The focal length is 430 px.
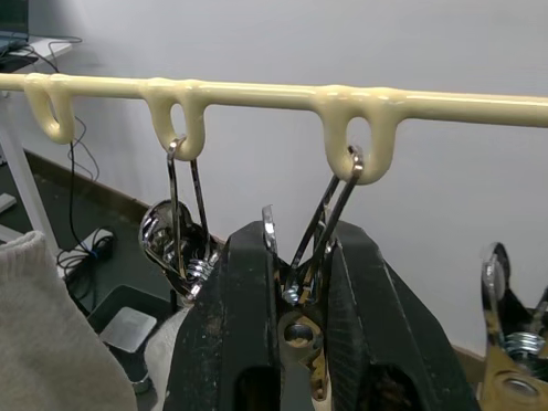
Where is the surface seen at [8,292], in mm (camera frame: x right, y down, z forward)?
(-108, 35, 171)

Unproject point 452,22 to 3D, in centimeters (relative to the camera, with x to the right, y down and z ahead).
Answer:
(26.2, -26.9, 62.9)

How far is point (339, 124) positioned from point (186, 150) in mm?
45

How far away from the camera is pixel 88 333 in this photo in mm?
207

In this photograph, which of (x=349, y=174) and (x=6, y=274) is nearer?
(x=349, y=174)

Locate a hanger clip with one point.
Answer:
(313, 286)

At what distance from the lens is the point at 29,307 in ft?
0.589

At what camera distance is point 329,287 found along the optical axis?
88 mm

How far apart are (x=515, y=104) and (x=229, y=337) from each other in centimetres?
6.0

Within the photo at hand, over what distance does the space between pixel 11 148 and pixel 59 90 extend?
107.2cm

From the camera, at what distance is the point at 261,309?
0.227ft

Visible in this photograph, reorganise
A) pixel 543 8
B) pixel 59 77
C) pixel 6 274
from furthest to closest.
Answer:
pixel 543 8
pixel 6 274
pixel 59 77

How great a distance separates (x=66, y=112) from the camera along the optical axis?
107 mm

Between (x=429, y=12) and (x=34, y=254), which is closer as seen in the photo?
(x=34, y=254)

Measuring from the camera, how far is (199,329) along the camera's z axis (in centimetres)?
6.8

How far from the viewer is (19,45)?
3.094 feet

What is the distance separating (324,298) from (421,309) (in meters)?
0.024

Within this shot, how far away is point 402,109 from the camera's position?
0.078 metres
